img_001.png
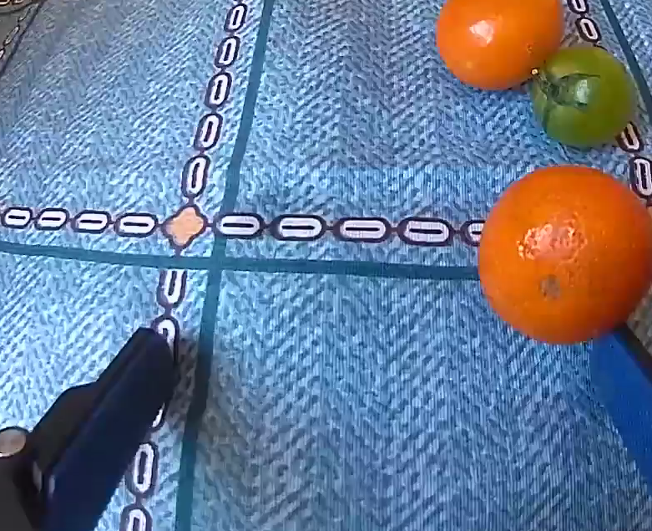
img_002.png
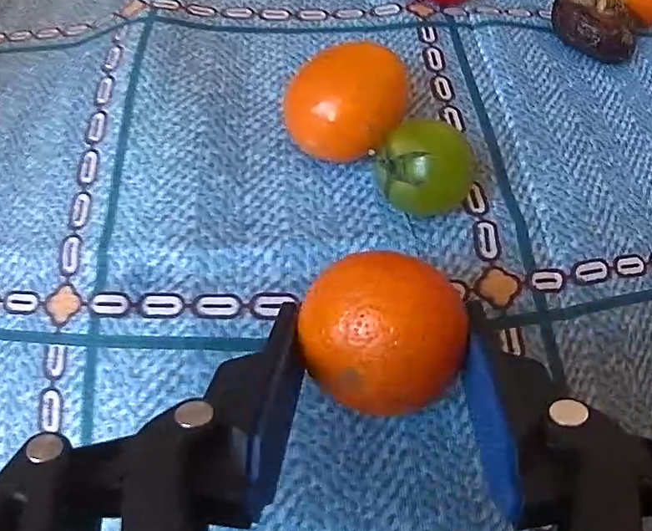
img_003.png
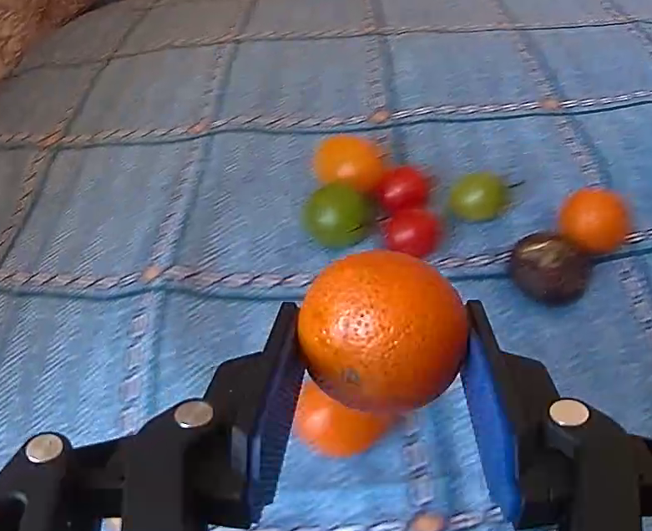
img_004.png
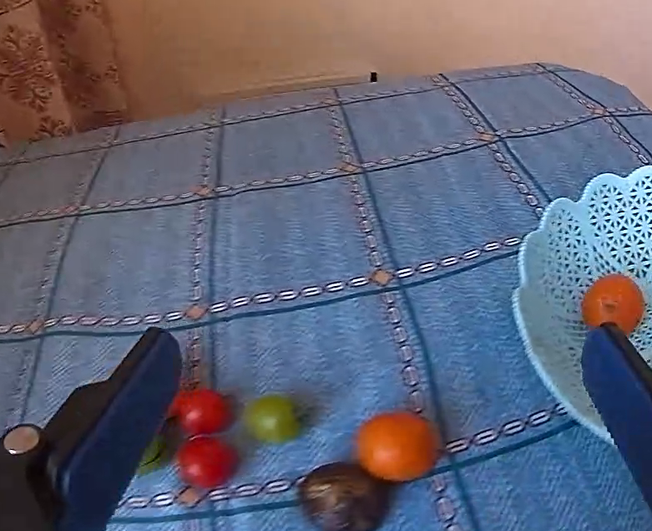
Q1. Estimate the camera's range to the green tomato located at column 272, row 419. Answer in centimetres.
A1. 25.7 cm, roughly.

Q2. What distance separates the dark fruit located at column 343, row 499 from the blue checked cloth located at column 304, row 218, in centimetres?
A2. About 22.3 cm.

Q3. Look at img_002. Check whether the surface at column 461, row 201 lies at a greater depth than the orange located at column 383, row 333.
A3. Yes

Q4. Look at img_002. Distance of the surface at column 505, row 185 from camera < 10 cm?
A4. No

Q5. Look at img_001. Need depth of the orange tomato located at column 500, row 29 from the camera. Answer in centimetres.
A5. About 12.1 cm.

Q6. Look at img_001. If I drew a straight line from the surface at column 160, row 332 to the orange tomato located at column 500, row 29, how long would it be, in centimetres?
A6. Best guess: 11.8 cm.

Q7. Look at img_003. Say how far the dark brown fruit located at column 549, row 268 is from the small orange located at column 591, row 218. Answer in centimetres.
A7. Around 3.6 cm.

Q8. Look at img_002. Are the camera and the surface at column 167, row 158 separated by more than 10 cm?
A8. Yes

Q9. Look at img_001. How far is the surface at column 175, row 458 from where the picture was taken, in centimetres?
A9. It's about 10.9 cm away.

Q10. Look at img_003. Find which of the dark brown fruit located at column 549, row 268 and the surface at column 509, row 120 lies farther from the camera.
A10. It's the surface at column 509, row 120.

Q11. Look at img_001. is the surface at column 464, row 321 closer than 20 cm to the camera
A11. Yes

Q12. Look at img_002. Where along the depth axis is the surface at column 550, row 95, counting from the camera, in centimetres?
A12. It's 17.6 cm away.

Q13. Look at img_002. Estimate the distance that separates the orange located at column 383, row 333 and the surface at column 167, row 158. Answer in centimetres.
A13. Roughly 9.8 cm in a straight line.

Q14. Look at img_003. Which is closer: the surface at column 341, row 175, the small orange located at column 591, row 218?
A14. It looks like the small orange located at column 591, row 218 is nearer.

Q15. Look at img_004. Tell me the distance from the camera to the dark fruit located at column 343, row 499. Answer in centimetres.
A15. Looks like 22.3 cm.

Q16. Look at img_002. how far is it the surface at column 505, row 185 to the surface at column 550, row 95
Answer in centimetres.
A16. I get 5.0 cm.

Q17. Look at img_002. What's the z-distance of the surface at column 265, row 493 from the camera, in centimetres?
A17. About 7.6 cm.

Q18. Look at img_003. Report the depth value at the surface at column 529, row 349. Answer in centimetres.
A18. The depth is 22.6 cm.

